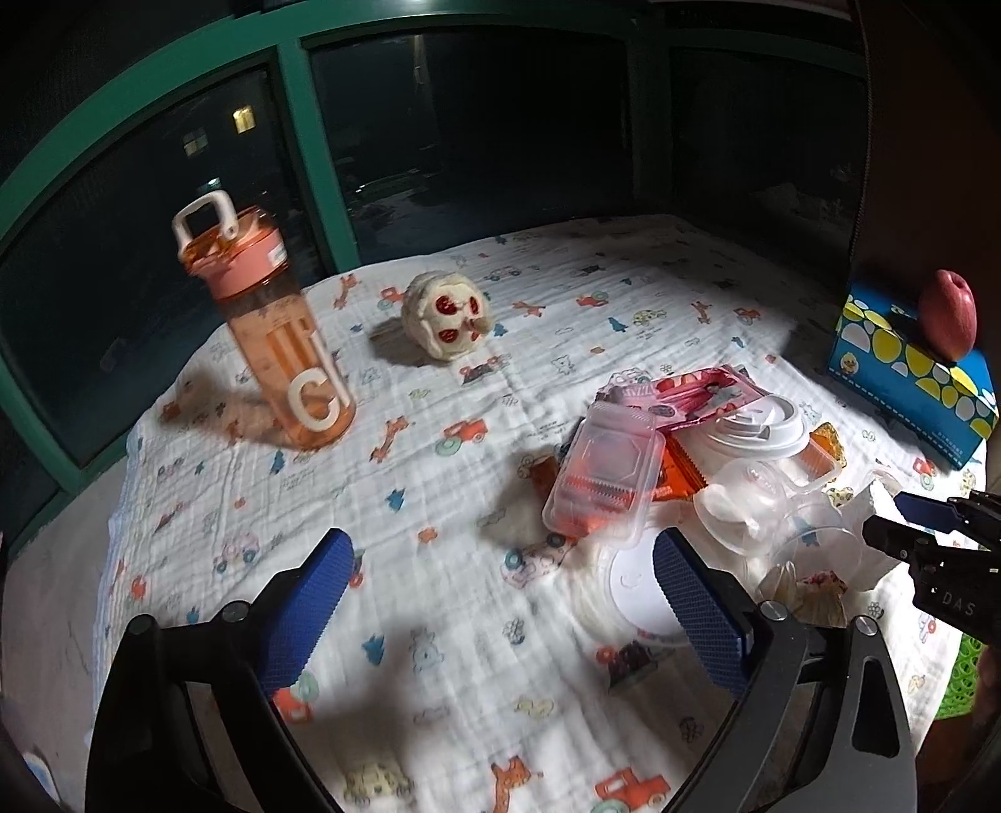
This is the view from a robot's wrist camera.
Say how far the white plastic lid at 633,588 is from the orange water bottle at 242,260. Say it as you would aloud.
three hundred twenty-seven millimetres
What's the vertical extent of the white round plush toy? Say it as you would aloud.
eighty millimetres
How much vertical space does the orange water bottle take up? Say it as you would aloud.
two hundred six millimetres
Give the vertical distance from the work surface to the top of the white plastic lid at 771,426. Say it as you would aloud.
forty-seven millimetres
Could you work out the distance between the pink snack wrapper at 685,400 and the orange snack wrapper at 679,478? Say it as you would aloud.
seventy-five millimetres
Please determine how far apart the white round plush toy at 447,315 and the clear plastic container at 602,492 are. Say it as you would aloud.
two hundred twenty-two millimetres
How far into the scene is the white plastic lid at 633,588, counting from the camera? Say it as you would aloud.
two hundred five millimetres
